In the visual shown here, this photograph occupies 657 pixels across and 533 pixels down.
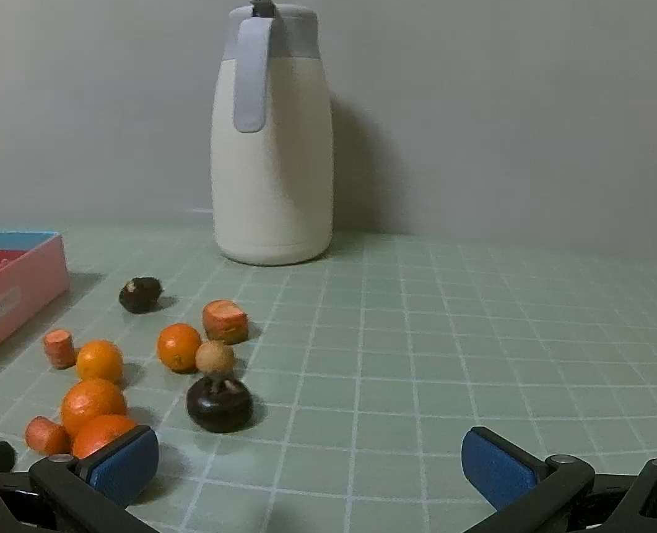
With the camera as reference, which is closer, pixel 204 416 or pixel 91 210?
pixel 204 416

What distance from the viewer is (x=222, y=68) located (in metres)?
0.433

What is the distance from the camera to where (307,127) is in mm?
433

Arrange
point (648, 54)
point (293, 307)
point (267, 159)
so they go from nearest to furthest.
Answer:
1. point (293, 307)
2. point (267, 159)
3. point (648, 54)

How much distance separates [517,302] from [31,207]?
728 millimetres

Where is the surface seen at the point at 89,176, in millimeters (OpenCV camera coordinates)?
(-358, -145, 628)

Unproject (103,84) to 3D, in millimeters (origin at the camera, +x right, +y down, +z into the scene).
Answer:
(-318, -273, 577)

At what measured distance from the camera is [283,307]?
0.392 metres

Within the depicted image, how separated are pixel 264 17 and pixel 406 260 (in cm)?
29.3

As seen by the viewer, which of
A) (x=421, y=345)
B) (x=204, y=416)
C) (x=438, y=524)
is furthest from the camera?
(x=421, y=345)

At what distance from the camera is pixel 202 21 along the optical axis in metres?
0.536

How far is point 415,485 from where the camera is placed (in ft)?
0.695

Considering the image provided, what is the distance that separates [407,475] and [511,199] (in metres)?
0.448

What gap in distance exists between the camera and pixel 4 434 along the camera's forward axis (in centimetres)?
22.1

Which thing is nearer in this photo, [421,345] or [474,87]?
[421,345]

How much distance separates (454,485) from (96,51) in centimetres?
68.1

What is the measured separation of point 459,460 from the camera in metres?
0.228

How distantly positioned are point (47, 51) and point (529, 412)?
764mm

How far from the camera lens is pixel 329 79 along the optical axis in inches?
21.55

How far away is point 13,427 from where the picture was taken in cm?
22.8

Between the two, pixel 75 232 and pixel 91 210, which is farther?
pixel 91 210

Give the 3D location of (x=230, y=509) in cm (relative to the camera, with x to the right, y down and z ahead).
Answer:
(-4.6, 11.4, 19.3)

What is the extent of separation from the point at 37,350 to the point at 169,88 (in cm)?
40.5
